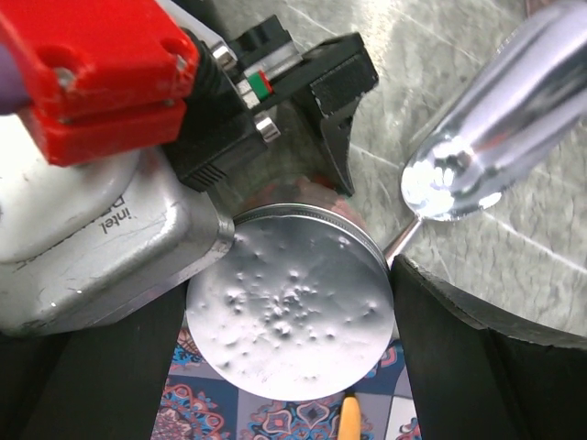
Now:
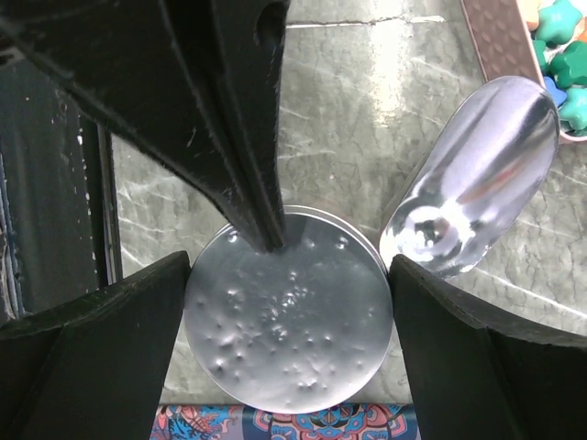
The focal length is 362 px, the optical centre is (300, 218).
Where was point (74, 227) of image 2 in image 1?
hidden
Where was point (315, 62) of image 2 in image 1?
out of view
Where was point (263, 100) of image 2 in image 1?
moved
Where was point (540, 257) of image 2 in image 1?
[545, 206]
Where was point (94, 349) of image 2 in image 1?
on the gripper
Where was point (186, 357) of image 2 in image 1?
hidden
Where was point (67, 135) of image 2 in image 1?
hidden
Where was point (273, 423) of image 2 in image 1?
hidden
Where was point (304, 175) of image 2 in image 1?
hidden
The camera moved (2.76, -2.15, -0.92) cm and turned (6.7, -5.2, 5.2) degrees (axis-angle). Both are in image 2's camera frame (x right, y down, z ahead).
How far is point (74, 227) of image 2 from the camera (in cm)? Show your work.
Match in image 1: hidden, so can't triangulate
Estimated depth ~ 24.9 cm
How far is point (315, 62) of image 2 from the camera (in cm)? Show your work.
Match in image 1: out of view, so can't triangulate
Estimated depth ~ 22.2 cm
